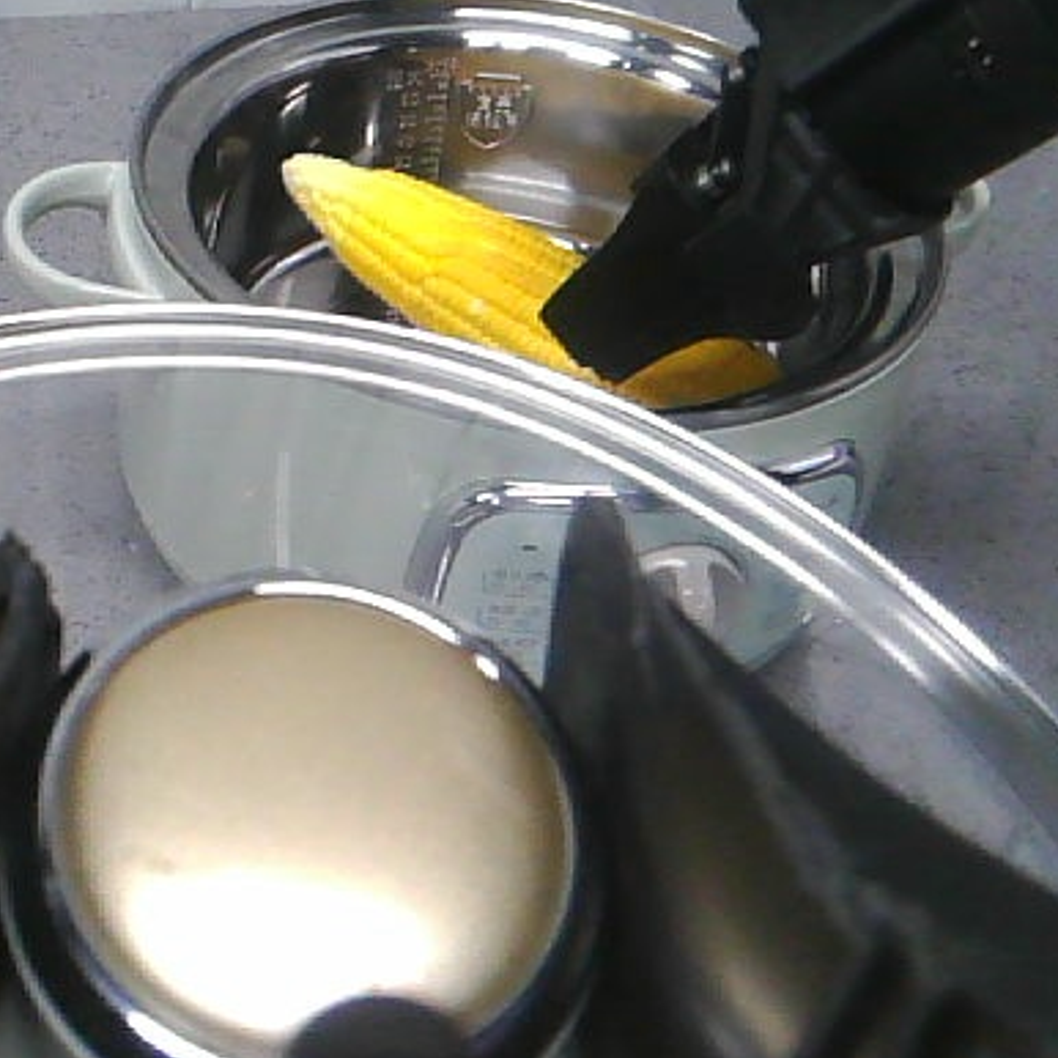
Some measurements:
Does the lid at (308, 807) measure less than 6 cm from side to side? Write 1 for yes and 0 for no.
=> 1
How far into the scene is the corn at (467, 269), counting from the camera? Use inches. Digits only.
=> 16.7
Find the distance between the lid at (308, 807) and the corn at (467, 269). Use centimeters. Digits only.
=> 33.8
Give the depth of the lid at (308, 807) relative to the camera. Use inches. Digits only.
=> 3.7
